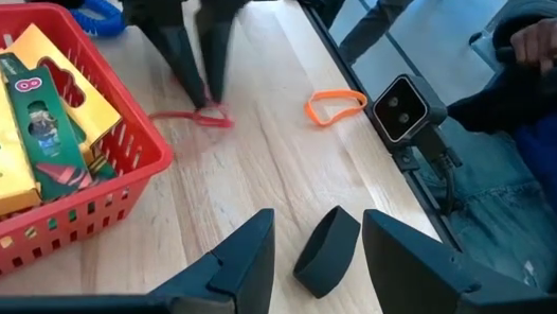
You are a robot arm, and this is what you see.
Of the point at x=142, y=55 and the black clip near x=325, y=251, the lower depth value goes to the black clip near x=325, y=251.
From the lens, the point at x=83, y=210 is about 13.4 cm away.
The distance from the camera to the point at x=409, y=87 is 27.3 cm.
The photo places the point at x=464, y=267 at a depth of 6.6 cm.
